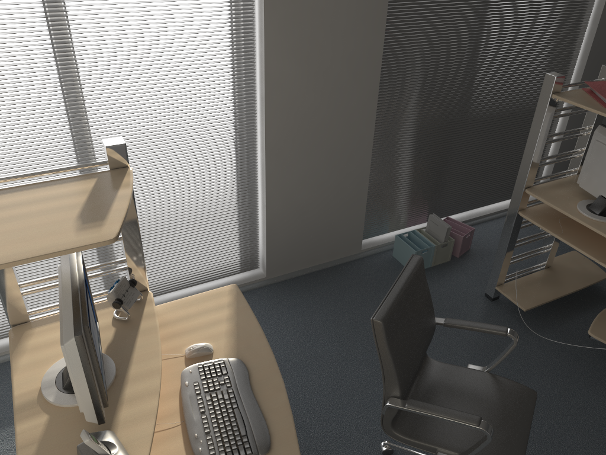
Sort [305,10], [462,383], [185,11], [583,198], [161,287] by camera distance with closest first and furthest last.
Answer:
[462,383] → [185,11] → [305,10] → [583,198] → [161,287]

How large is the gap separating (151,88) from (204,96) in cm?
29

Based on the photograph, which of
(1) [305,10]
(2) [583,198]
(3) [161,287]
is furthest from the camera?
(3) [161,287]

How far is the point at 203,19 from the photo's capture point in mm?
2721

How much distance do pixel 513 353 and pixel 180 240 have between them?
86.2 inches

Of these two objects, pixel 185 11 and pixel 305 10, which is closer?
pixel 185 11

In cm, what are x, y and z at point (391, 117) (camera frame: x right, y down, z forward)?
(61, -76, 363)

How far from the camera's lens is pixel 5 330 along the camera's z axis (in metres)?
3.07

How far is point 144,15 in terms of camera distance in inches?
102

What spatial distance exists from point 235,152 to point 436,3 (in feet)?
5.24

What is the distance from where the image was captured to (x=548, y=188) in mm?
3186

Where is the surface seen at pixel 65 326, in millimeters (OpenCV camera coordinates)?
(-680, 284, 1503)

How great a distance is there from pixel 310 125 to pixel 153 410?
2041 mm

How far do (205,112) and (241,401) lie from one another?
66.7 inches

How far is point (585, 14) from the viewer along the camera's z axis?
4.02 meters

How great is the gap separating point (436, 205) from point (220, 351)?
265cm

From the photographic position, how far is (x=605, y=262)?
2.82 metres

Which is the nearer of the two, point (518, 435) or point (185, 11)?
point (518, 435)

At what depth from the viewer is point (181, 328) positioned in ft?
7.52

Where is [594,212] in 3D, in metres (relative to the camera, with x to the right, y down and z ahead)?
(1.62, -0.08, 2.93)

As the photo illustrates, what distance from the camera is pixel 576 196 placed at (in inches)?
122

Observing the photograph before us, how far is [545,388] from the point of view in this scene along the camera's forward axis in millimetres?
3010

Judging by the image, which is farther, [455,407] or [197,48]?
[197,48]
